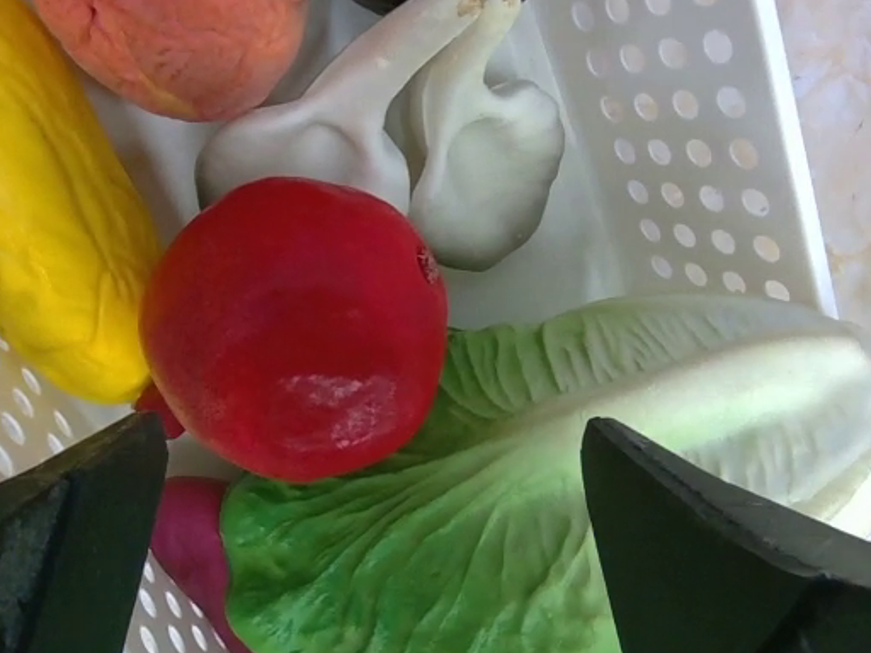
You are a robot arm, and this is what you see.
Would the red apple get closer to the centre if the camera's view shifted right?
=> No
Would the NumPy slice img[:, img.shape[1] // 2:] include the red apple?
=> No
